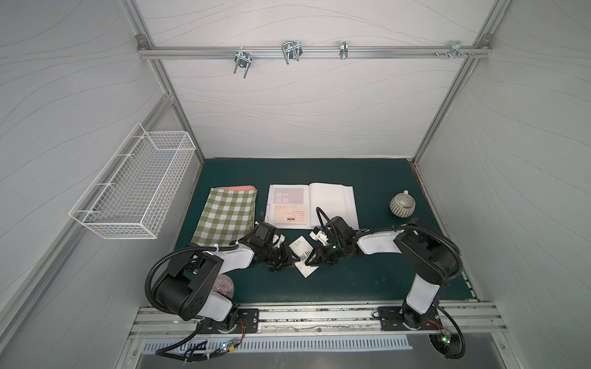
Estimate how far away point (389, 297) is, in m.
0.82
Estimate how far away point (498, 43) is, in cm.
76.4
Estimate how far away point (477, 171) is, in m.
0.84
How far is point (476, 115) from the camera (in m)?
0.86
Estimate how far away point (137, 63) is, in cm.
79.0
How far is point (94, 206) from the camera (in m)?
0.58
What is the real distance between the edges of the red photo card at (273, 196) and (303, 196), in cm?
14.5
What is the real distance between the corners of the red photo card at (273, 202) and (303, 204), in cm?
14.3
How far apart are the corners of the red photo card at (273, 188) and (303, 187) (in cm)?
14.6
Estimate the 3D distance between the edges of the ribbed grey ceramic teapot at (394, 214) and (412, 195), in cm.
12.4
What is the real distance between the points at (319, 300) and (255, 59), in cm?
92.9
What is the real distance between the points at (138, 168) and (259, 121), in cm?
54.1
